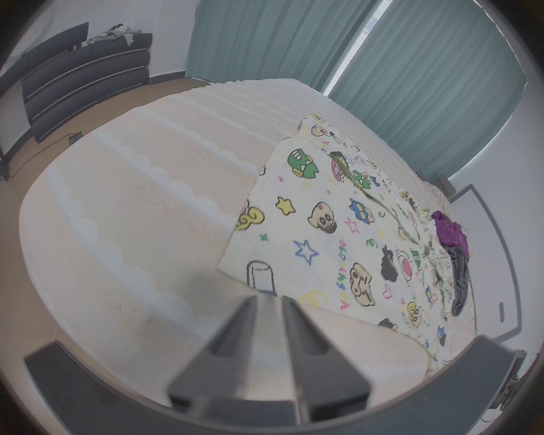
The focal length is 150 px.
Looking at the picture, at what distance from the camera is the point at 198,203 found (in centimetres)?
12.3

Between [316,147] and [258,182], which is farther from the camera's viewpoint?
[316,147]

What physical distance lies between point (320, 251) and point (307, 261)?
0.066ft

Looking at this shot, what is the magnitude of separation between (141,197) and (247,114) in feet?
0.784

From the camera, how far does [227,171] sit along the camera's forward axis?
15.6cm

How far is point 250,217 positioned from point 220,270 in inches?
2.07

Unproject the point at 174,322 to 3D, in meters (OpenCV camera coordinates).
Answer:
(-0.061, 0.065, 0.073)

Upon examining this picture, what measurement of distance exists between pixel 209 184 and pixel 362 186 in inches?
10.42

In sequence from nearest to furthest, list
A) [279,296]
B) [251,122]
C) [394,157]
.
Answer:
[279,296] → [251,122] → [394,157]

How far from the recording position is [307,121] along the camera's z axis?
1.103 feet

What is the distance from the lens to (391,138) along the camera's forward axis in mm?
1204

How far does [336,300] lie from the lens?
123 mm

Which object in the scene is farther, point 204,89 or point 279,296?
point 204,89

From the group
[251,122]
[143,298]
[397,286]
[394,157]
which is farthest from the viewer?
[394,157]

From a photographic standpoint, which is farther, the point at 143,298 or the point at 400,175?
the point at 400,175

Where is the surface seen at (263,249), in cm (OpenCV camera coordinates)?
(-0.7, 2.6, 12.2)

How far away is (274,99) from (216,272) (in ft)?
1.524

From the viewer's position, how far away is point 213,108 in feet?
0.732

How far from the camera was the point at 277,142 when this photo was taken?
0.229m

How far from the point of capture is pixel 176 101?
0.200 metres

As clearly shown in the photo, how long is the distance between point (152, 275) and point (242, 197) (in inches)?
3.94

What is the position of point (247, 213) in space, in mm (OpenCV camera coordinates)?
(-22, -3, 135)

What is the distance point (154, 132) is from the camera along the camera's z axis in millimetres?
145
